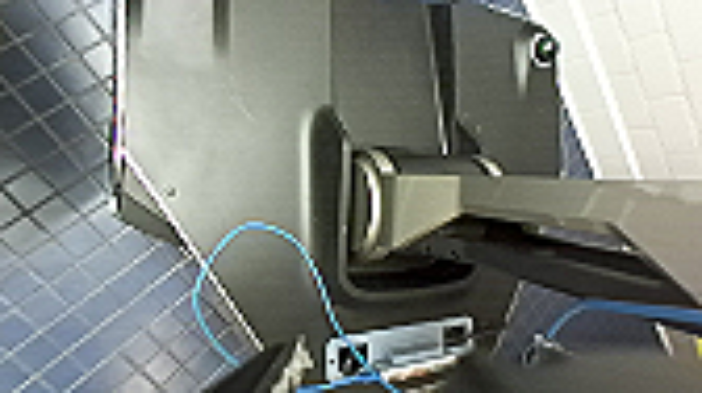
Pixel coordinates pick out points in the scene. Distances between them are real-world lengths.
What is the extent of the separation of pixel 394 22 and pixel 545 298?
941 mm

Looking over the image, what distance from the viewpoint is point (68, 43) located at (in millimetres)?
597

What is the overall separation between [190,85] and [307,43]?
0.15 m

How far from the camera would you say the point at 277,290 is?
1.360ft

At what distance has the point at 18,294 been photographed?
606 millimetres

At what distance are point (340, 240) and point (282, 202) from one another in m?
0.08

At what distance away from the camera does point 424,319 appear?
0.50m

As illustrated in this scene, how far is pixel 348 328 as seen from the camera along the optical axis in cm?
44.9

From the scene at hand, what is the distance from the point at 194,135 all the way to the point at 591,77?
3.289 feet

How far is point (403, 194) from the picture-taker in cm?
35.2

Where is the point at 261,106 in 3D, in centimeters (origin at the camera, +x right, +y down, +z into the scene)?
(-9.5, -11.2, 42.1)

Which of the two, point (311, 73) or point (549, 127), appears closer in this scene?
point (311, 73)

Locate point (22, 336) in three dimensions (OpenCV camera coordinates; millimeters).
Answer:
(-531, 215, 612)

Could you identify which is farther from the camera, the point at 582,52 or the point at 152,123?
the point at 582,52

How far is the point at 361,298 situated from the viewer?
0.43 m

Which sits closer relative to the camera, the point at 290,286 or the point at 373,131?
the point at 290,286

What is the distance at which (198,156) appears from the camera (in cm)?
39.0

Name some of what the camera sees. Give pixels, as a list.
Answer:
- loose blue cable (256, 223)
